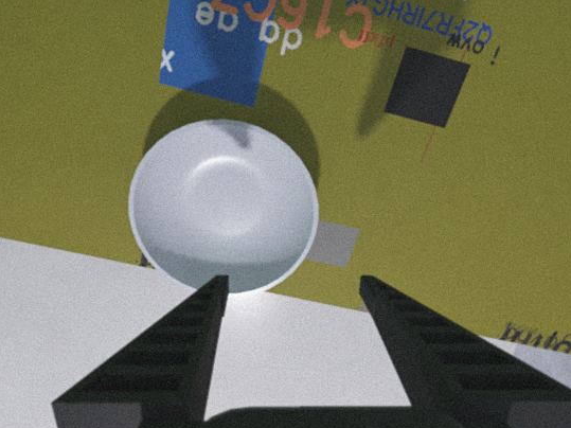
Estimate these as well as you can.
how far away is point column 441, row 50 from the bowl @ column 224, row 207
I need it in cm. Leave out the unit.
=> 17.8
Checking: how far is point column 210, row 139 from my camera right now? I need it in cm. Leave out the unit.
=> 19.0
Need depth of point column 105, row 85 from the camera. I need it in cm. Leave out the unit.
=> 18.7
So how far away from us is the bowl @ column 224, row 207 in this picture? I need it in cm. Leave out the unit.
=> 21.7
Depth estimate for point column 84, row 366, please. I need it in cm. Leave out the unit.
=> 26.2
From the camera's point of view, how much farther is point column 127, row 266 than point column 443, row 1? I need it in cm. Leave out the unit.
=> 4.7
Where along the depth axis is point column 441, row 50, counting from the camera? I need it in cm. Leave out the unit.
=> 19.5
How far from the camera would you say point column 438, row 191 is? I need it in cm. Leave out the unit.
=> 22.8
